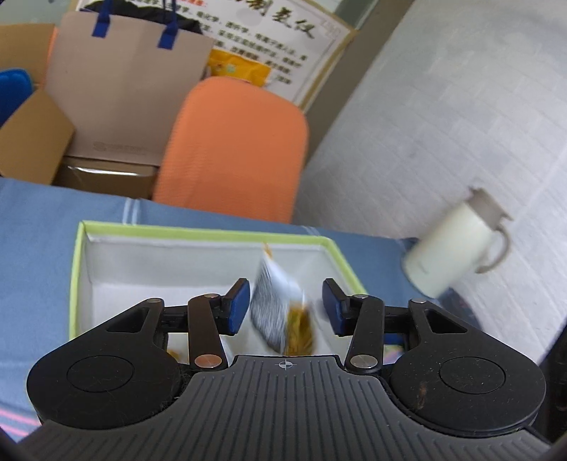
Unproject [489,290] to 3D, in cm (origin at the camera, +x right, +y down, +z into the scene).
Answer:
(48.4, 16.2, 49.1)

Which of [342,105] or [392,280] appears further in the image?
[342,105]

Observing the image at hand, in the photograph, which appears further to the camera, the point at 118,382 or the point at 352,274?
the point at 352,274

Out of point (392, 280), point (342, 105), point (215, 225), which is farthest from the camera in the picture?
point (342, 105)

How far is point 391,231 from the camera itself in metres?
0.772

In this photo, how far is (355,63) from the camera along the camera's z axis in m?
0.878

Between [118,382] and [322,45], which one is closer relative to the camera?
[118,382]

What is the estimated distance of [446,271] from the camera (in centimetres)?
49.4

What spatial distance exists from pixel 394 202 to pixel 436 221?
6.31 inches

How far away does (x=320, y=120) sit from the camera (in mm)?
1041

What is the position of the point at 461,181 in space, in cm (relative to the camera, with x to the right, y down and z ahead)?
(45.7, -11.1, 58.9)

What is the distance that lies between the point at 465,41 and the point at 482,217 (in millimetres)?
598

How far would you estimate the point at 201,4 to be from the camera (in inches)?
22.87

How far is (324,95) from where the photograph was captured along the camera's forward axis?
964mm

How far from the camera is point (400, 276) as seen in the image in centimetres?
54.2

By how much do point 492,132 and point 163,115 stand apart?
2.832 feet

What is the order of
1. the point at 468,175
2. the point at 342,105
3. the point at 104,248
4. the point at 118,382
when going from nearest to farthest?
the point at 118,382 < the point at 104,248 < the point at 468,175 < the point at 342,105

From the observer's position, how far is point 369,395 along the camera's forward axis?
0.156 feet

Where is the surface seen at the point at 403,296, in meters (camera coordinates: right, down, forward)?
(0.229, 0.148, 0.485)

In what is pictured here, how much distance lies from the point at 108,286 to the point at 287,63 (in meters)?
0.897

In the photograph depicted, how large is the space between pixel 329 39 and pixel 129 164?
792 mm

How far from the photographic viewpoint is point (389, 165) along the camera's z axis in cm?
80.1

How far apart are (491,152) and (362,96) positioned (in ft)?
1.858
